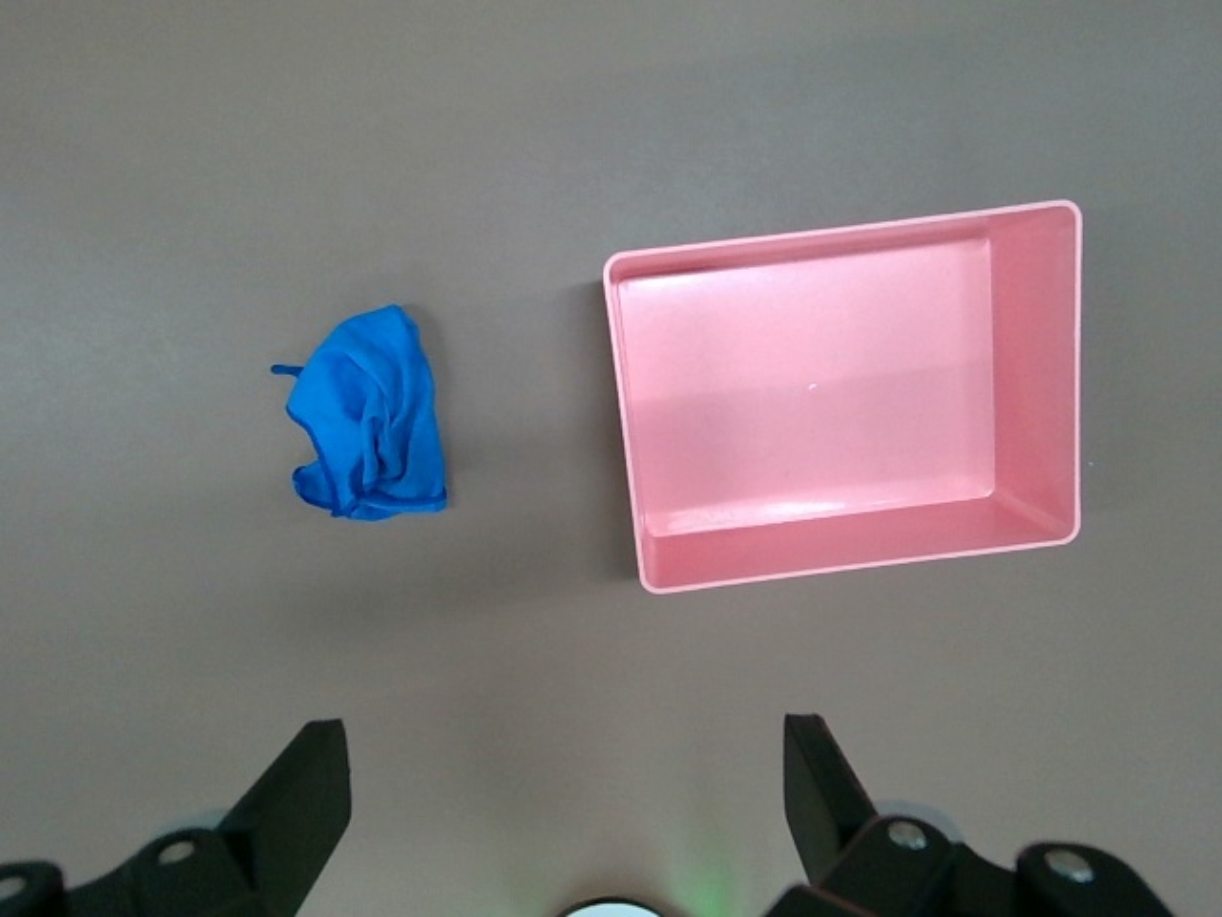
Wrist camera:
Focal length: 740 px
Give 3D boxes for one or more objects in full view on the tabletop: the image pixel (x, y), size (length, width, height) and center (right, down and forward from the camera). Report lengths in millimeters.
- blue cloth: [363, 398], [163, 118, 45], [-199, -32, 587] mm
- pink plastic bin: [888, 392], [323, 245, 86], [170, -47, 563] mm

